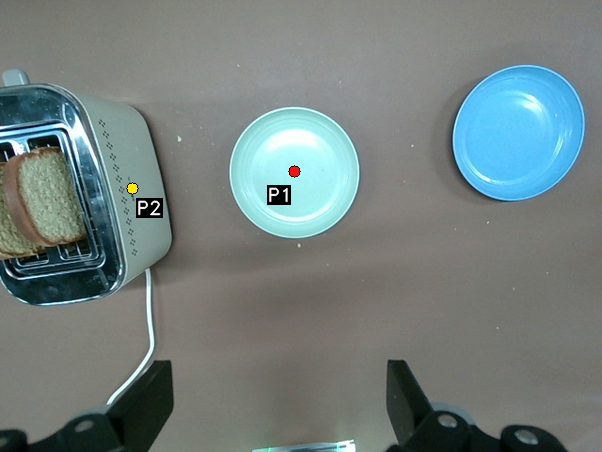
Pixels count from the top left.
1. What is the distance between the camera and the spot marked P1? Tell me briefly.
It's roughly 573 millimeters from the lens.
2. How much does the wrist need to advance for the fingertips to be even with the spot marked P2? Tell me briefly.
Still 313 millimeters.
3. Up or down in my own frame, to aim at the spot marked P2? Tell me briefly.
Move up in the image.
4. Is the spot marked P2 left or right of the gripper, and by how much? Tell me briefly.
About 211 millimeters left, I think.
